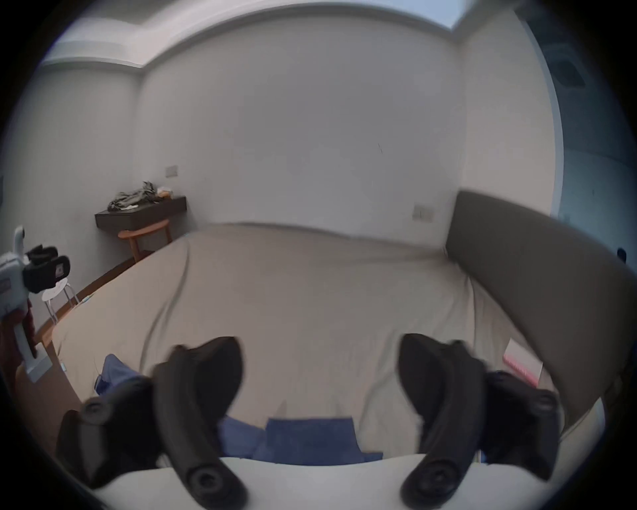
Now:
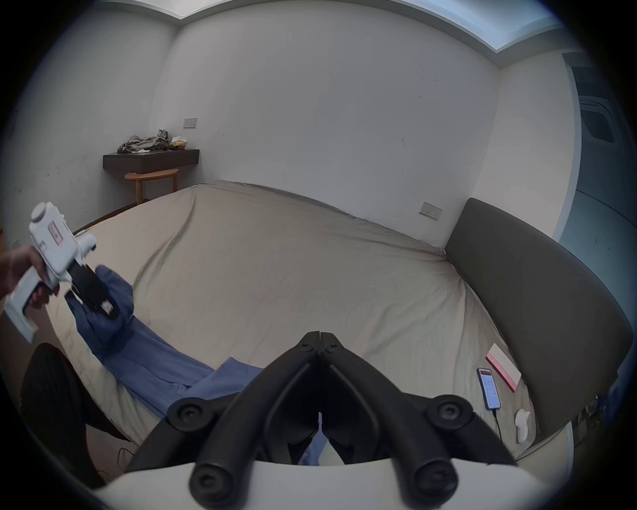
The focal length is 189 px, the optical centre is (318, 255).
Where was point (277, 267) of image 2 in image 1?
[275, 311]
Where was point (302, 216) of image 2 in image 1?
[296, 248]
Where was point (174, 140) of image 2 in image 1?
[160, 191]
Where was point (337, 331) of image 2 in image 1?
[342, 368]
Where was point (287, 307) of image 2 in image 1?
[289, 352]
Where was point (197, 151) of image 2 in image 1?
[184, 198]
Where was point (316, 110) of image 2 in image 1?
[289, 137]
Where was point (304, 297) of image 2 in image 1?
[305, 339]
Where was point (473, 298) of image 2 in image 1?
[483, 296]
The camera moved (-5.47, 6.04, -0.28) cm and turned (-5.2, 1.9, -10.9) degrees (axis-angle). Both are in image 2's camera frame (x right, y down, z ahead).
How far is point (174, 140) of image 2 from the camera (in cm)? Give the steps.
Match in image 1: (160, 191)
Lens distortion: too large to triangulate
Estimated depth ≈ 110.5 cm
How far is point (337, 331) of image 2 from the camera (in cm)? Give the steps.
Match in image 1: (342, 368)
Lens distortion: too large to triangulate
Estimated depth ≈ 45.6 cm
